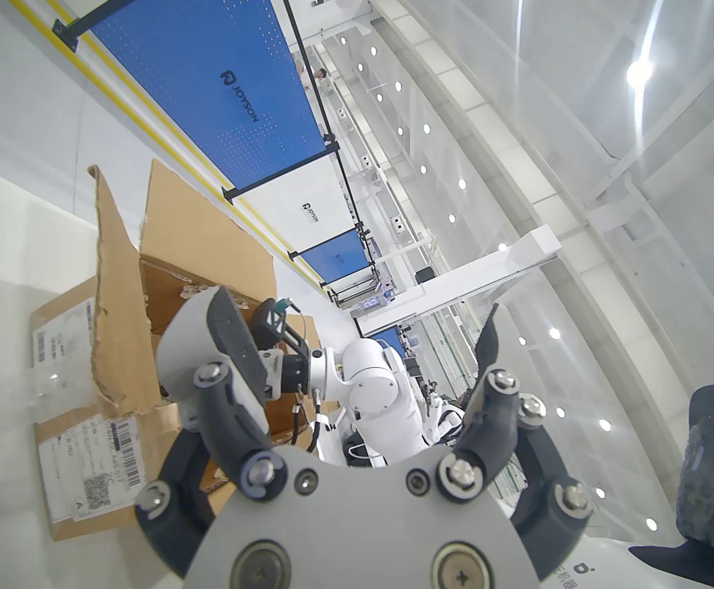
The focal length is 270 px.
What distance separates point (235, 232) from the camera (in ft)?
1.446

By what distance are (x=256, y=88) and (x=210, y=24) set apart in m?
0.423

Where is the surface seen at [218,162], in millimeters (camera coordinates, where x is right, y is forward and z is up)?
(-1214, 2167, 1108)

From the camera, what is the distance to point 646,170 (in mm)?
3976

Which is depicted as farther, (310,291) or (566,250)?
(566,250)

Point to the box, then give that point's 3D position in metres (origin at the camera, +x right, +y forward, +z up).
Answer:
[183, 246], at (-0.222, 0.319, 0.060)

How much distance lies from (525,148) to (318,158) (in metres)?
5.564

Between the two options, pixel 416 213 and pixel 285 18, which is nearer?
pixel 285 18

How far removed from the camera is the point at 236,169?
2.292m

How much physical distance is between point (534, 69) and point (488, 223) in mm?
3240

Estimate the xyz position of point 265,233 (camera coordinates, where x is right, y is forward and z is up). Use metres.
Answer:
(-1.178, 3.170, 0.736)

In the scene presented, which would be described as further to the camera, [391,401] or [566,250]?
[566,250]

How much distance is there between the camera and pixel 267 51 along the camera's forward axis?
1578 millimetres

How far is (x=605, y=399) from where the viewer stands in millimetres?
5506

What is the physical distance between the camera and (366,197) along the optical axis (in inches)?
322.90

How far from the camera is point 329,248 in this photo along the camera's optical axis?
3904mm

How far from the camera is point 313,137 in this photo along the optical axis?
224.4cm

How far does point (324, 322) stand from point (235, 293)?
392.7 cm
